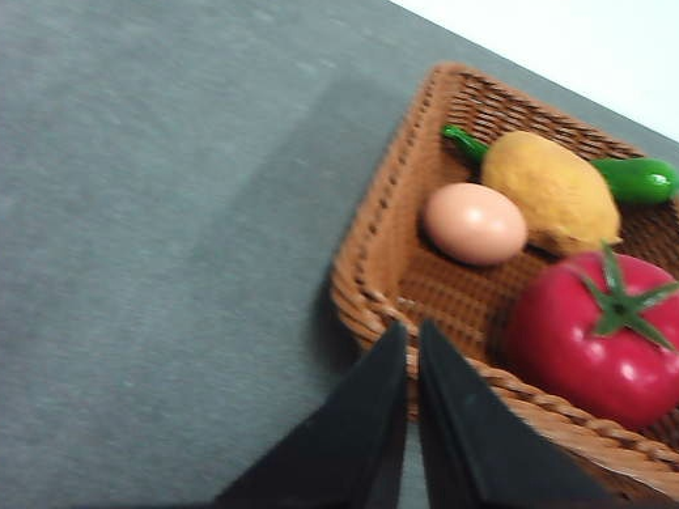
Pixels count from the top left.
Query: With only leftward moves allowed in the camera's view, which of the glossy red tomato seen at (606, 335) or the beige egg seen at (474, 223) should be moved to close the gap between them?
Result: The glossy red tomato
Query: If this photo were placed immediately to the right of another photo, would the beige egg seen at (474, 223) be closer to the join than to this photo's outer edge?
Result: No
Query: With +z pointing forward from the camera, does the green pepper seen at (635, 178) have the greater z coordinate compared with the glossy red tomato seen at (606, 335)?
Result: Yes
Query: Trimming the image from the bottom edge upward, which of the orange-yellow fruit seen at (550, 191) or the glossy red tomato seen at (606, 335) stays visible longer?
Result: The orange-yellow fruit
Query: Of the statements the green pepper seen at (635, 178) is nearer or the glossy red tomato seen at (606, 335) is nearer, regarding closeness to the lens, which one holds?
Result: The glossy red tomato is nearer
Query: If the camera pans left, will the orange-yellow fruit seen at (550, 191) drift toward the middle of the frame?
Result: No
